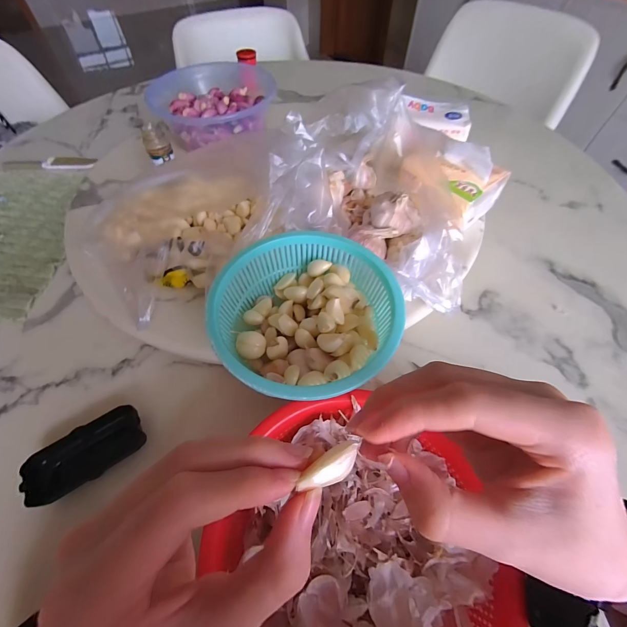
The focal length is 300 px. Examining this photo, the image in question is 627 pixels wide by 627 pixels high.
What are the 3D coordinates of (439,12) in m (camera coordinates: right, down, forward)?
(0.639, -1.533, 1.572)

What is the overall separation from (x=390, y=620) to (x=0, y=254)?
2.264ft

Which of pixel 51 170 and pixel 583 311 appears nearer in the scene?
pixel 583 311

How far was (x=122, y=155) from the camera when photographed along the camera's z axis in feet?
1.87

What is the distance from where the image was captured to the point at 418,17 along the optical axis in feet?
5.57

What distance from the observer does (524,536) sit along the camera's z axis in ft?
0.34

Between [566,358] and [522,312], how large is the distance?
77 mm

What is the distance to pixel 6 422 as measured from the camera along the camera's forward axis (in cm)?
34.2

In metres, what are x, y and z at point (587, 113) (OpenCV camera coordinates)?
(1.082, -0.789, 1.229)

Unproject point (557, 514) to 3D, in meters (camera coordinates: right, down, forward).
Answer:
(0.084, 0.069, 0.105)

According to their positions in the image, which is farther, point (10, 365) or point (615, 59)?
point (615, 59)

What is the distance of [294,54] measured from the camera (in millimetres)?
1144

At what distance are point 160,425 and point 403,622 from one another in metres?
0.28

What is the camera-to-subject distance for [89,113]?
0.75 metres

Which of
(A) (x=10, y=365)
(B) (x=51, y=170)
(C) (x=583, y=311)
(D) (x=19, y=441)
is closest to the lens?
(D) (x=19, y=441)

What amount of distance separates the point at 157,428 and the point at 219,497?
0.970ft

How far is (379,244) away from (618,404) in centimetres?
33.5

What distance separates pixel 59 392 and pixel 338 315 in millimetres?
349

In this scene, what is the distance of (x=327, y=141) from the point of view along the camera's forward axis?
40.6cm

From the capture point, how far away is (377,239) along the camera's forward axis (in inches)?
15.30

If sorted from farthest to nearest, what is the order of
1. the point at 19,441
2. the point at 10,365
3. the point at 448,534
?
the point at 10,365, the point at 19,441, the point at 448,534

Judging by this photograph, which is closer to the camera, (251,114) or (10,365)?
(10,365)

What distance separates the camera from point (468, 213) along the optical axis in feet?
1.39
